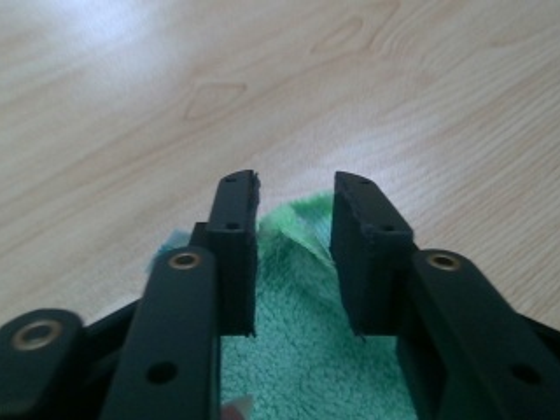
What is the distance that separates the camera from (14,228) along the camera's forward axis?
0.135m

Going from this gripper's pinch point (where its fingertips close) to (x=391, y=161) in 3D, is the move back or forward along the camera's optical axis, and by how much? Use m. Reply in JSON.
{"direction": "forward", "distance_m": 0.050}

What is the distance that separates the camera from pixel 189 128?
6.22 inches

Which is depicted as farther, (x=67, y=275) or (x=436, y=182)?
(x=436, y=182)

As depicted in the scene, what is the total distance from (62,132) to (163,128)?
0.135ft

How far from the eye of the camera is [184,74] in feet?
0.557

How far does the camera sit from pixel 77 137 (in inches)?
6.00

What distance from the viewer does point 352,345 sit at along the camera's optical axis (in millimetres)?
115

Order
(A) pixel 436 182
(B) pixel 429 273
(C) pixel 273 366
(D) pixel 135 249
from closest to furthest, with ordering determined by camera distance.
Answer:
(B) pixel 429 273 → (C) pixel 273 366 → (D) pixel 135 249 → (A) pixel 436 182

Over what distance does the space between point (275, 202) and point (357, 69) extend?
80mm

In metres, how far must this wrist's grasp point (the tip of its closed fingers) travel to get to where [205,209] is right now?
0.046

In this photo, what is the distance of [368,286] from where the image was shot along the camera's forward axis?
7.5 centimetres

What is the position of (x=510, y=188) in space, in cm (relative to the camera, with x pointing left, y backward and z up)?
(-9.4, -15.7, 0.9)

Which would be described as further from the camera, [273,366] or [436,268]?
[273,366]

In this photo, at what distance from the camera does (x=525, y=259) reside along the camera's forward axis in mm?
144

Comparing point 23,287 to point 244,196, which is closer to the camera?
point 244,196

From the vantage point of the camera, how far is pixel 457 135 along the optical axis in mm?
166

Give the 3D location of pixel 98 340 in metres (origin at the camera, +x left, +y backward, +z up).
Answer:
(0.030, -0.063, -0.022)

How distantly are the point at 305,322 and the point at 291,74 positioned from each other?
4.40 inches

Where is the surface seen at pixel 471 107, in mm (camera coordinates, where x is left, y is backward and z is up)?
(-86, -173, 46)

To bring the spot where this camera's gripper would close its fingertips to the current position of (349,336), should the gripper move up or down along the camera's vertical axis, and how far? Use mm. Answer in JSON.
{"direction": "down", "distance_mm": 43}

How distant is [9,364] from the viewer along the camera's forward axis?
51 mm

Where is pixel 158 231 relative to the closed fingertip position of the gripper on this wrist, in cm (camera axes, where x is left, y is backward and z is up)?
(4.6, -3.0, -1.3)

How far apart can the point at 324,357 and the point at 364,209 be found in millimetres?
54

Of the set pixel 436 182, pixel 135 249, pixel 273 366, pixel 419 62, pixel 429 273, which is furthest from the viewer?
pixel 419 62

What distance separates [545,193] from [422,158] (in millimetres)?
51

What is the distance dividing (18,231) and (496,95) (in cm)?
20.8
